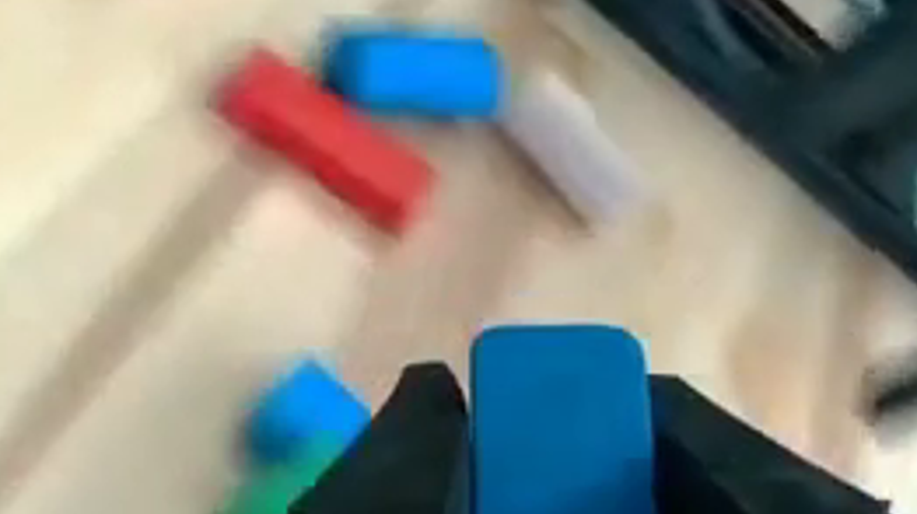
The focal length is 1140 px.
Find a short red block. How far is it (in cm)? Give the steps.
Location: (274, 103)
Edges: (234, 75), (418, 203)
Size in pixels = √((418 - 234)² + (203 - 75)²) = 224 px
True size ≈ 7.2 cm
Depth = focal length · true size / size in pixels = 1140 · 7.2 / 224 = 36.6 cm
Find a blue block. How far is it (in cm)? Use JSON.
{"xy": [400, 75], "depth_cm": 39.2}
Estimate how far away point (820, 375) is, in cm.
47.3
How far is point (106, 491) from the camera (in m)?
0.284
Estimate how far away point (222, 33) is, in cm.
39.0
